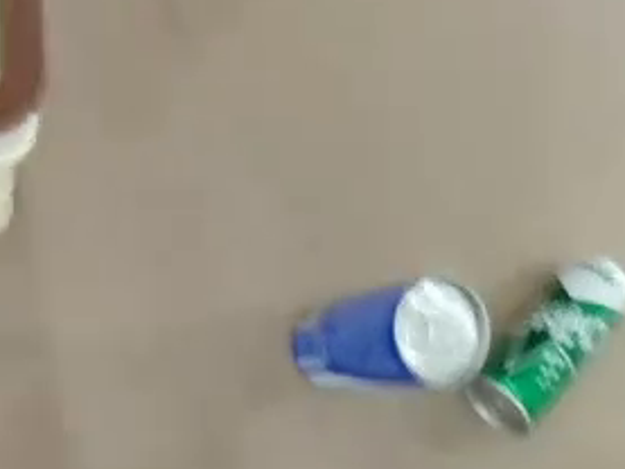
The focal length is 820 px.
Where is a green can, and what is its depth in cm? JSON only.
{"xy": [540, 357], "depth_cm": 51.8}
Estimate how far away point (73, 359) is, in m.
0.43
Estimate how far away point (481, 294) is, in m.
0.56
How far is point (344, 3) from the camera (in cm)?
52.7
